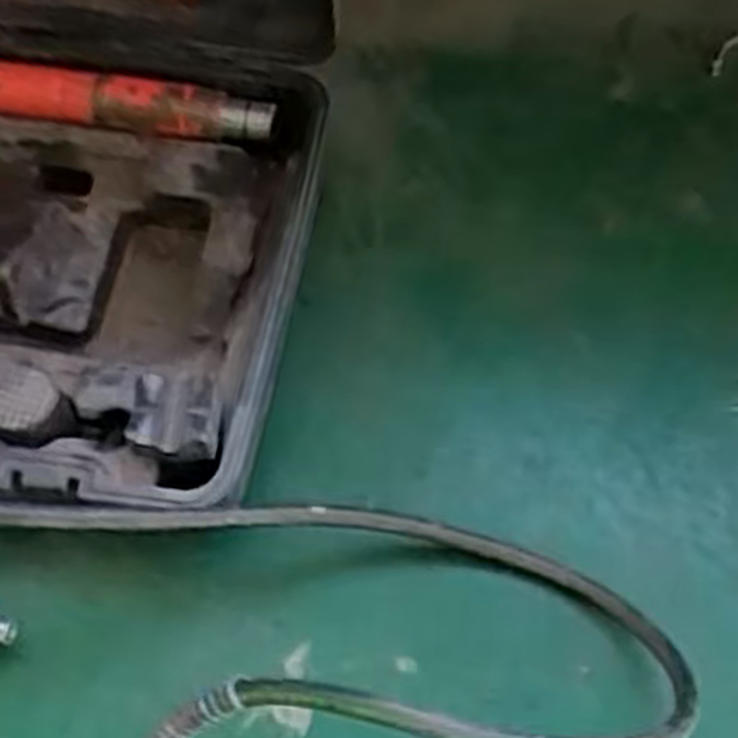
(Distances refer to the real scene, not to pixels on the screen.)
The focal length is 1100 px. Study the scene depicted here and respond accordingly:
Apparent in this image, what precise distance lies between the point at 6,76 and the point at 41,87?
0.03 m

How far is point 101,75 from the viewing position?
0.90m

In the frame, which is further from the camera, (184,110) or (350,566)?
(184,110)

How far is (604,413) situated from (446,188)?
239mm

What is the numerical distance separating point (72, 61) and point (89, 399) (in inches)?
11.67

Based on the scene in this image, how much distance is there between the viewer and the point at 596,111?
3.135 feet

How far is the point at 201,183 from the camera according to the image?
0.88 m

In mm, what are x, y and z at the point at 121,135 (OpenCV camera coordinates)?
(-199, -188, 909)

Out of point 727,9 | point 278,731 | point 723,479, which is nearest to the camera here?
point 278,731

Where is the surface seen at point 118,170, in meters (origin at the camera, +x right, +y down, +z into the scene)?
(-0.203, -0.161, 0.916)

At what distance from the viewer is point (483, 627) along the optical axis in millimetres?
757

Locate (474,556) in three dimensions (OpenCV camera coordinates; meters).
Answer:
(0.076, 0.134, 0.776)

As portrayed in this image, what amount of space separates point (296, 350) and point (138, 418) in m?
0.16

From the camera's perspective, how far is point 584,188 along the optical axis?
0.92 meters

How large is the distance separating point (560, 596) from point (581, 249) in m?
0.29

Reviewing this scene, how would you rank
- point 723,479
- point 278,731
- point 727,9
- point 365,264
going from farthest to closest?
point 727,9 > point 365,264 > point 723,479 > point 278,731

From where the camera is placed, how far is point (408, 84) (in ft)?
3.20

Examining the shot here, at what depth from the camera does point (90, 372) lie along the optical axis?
80.2cm

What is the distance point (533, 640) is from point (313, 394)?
247 mm

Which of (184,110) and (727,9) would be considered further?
(727,9)

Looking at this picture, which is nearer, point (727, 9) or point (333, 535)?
point (333, 535)

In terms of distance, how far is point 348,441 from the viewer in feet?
2.70

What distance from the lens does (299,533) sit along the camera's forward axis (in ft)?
2.58
